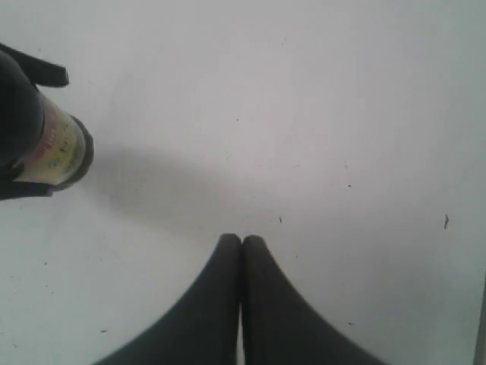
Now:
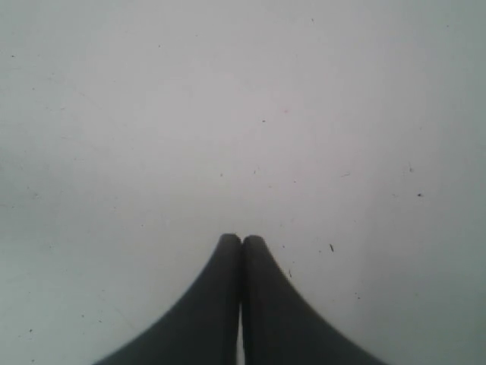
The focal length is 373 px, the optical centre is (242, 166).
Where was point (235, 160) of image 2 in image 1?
[215, 150]
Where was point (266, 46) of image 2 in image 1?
[247, 61]
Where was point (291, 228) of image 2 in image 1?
[253, 205]
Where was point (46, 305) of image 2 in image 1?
[61, 248]
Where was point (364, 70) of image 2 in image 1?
[321, 89]
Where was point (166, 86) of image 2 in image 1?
[166, 86]
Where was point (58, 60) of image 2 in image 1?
[80, 56]
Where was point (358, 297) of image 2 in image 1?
[297, 260]
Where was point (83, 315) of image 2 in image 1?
[89, 258]
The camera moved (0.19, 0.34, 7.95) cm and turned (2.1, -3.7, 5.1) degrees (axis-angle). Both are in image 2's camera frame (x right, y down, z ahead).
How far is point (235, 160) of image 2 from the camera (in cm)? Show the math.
Match in image 1: (215, 150)
Lens distortion: small
Corrected for the turn = (215, 150) rotated by (-2.1, 3.7, -5.1) degrees = (238, 165)
Disparity in y = 165 - 160 = 5 px, too small to triangulate
Depth by eye ≈ 27.0 cm
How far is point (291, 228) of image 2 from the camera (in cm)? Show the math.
Match in image 1: (253, 205)
Lens distortion: small
Corrected for the turn = (253, 205) rotated by (-2.1, 3.7, -5.1) degrees = (281, 217)
Disparity in y = 217 - 228 = -11 px
Pixels from centre = 217 - 166 = 51 px
Depth = (focal length * move down - pixels from centre * move ahead) / disparity = (373 * 0.34 - 51 * 7.95) / (-11) = (126.82 - 405.45) / (-11) = -278.63 / (-11) = 25.3 cm
